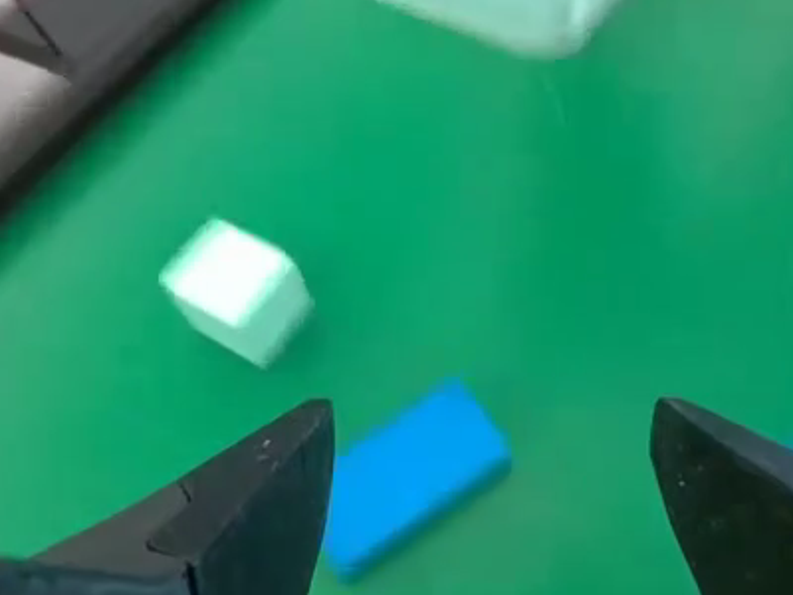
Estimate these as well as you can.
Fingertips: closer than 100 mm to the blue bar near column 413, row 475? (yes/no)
Yes
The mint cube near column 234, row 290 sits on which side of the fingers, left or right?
Left
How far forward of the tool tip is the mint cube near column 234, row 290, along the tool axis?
0.093 m
